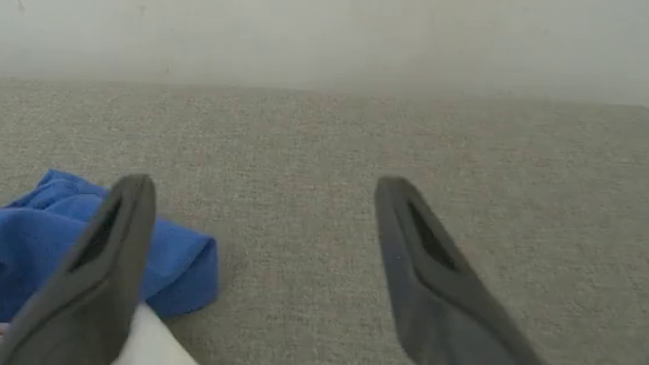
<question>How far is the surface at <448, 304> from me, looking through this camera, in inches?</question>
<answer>about 3.3 in</answer>
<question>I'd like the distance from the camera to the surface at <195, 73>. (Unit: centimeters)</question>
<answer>about 50.7 cm</answer>
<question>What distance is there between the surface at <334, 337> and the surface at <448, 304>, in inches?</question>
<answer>about 7.1 in</answer>
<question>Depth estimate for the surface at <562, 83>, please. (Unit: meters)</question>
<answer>about 0.511 m</answer>
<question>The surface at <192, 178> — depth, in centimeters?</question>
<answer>about 31.2 cm</answer>
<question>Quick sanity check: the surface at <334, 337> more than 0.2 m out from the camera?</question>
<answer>yes</answer>
